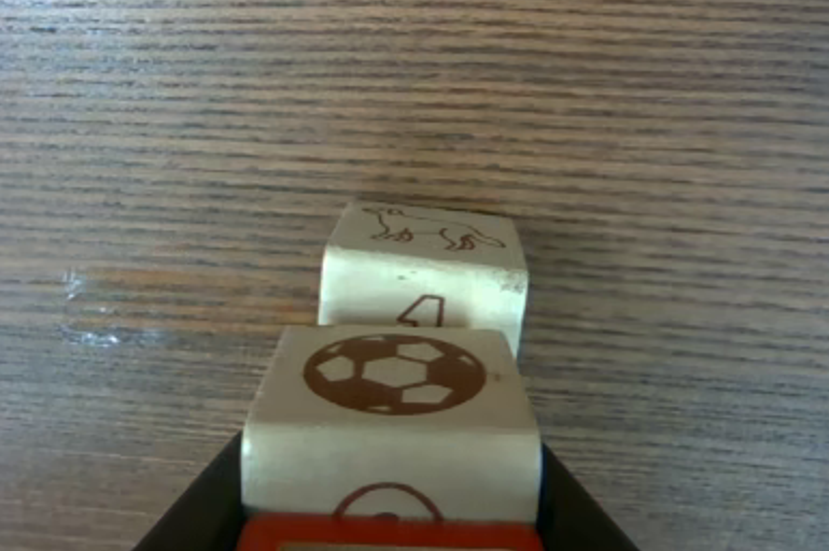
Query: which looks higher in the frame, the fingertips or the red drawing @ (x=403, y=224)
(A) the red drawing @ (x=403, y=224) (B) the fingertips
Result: (A) the red drawing @ (x=403, y=224)
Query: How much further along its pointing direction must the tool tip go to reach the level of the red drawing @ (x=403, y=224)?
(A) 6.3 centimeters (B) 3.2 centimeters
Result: (B) 3.2 centimeters
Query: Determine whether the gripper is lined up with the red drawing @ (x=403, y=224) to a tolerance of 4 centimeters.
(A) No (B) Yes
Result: (B) Yes
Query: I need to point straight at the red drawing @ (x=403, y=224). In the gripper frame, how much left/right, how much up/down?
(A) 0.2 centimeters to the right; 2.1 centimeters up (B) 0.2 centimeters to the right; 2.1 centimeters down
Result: (A) 0.2 centimeters to the right; 2.1 centimeters up
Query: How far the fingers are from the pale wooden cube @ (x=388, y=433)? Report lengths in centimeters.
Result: 2.5 centimeters
